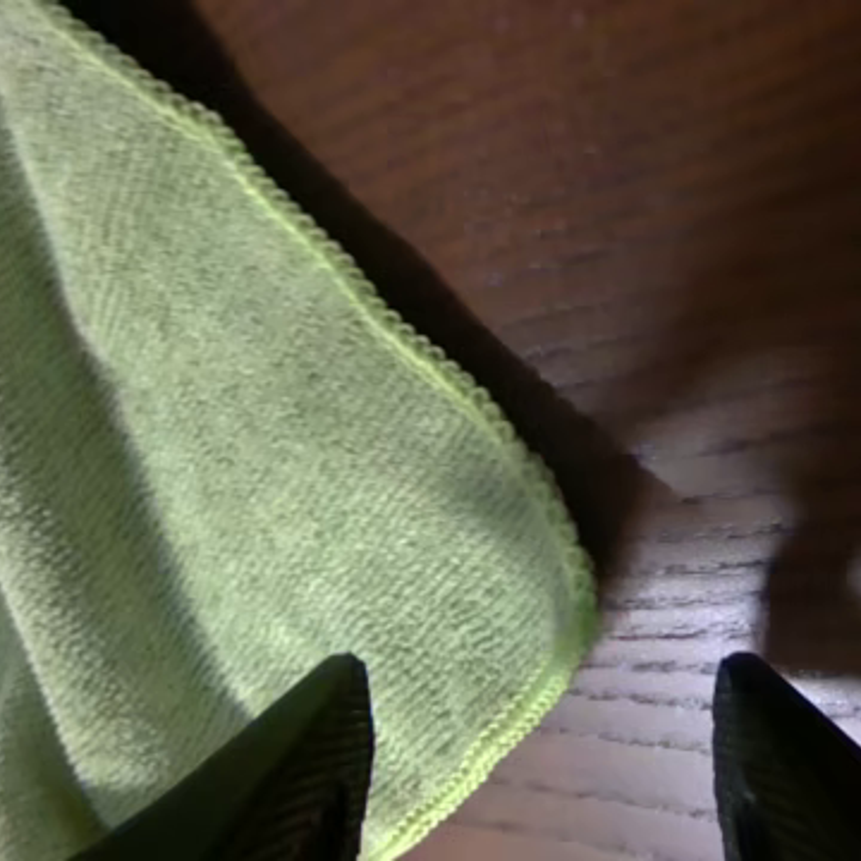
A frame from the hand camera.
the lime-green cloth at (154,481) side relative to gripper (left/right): Left.
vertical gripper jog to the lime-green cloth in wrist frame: 2 mm up.
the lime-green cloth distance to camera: 144 mm.
